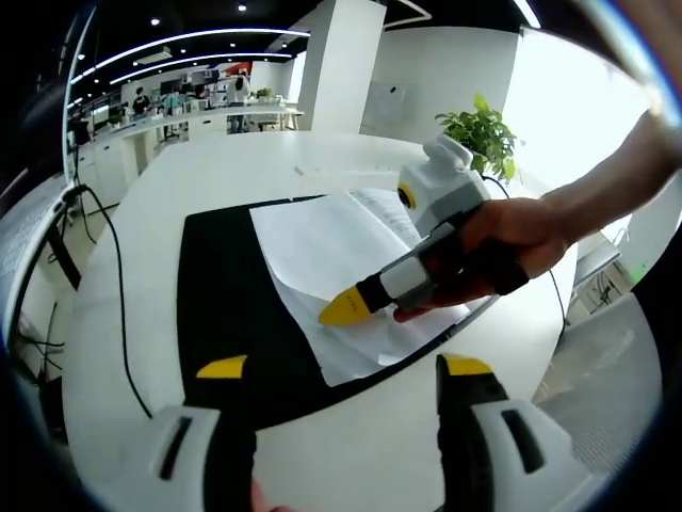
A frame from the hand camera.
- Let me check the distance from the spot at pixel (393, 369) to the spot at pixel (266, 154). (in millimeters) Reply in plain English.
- The distance separating the spot at pixel (393, 369) and the spot at pixel (266, 154) is roughly 636 millimeters.
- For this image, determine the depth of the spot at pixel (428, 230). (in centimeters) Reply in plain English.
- The spot at pixel (428, 230) lies at roughly 19.6 centimeters from the camera.
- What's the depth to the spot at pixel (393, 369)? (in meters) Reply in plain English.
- The depth of the spot at pixel (393, 369) is 0.178 meters.
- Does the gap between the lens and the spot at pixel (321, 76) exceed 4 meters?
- No
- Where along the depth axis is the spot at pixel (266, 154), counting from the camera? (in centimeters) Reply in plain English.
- From where the picture was taken, the spot at pixel (266, 154) is about 58.9 centimeters away.
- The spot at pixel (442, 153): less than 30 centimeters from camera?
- Yes
